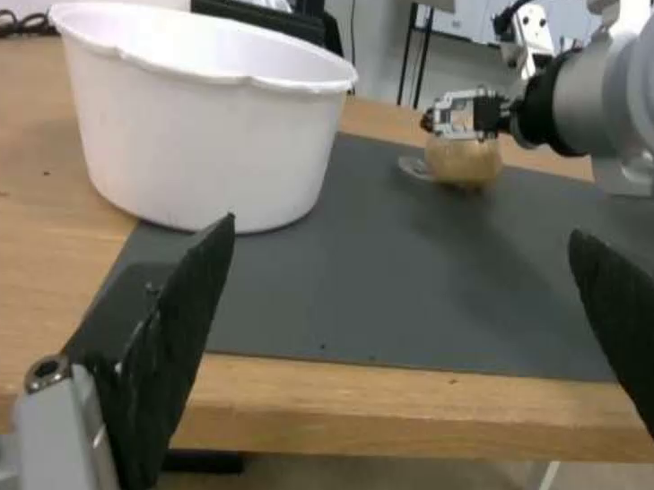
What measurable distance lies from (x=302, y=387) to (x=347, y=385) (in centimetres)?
2.5

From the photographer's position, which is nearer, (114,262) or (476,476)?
(114,262)

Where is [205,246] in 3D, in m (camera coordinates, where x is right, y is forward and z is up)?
(-0.031, 0.114, 0.000)

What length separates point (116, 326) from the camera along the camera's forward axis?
87mm

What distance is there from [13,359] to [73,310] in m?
0.035

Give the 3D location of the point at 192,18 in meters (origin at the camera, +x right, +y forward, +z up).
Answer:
(-0.131, 0.441, 0.168)

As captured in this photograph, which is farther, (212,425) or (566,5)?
(566,5)

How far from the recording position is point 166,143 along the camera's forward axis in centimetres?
28.4

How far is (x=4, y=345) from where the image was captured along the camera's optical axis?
0.226 meters

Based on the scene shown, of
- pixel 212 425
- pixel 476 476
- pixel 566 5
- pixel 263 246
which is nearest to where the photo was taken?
pixel 212 425

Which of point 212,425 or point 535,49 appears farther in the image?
point 535,49

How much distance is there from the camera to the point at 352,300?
0.964 ft

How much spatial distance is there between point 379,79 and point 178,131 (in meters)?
2.844

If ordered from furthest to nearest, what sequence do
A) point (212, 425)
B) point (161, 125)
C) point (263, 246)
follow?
1. point (263, 246)
2. point (161, 125)
3. point (212, 425)

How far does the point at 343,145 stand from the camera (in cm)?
54.8

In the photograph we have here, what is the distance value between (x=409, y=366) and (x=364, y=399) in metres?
0.036

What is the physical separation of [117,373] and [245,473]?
1.223 metres

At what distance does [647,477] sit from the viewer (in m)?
1.375

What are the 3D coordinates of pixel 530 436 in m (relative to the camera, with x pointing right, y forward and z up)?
(0.119, 0.244, -0.084)

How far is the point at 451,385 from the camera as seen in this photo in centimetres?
25.0

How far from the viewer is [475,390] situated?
0.251 metres

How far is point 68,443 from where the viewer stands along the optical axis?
0.223 ft

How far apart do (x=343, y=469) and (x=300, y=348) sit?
1.094m
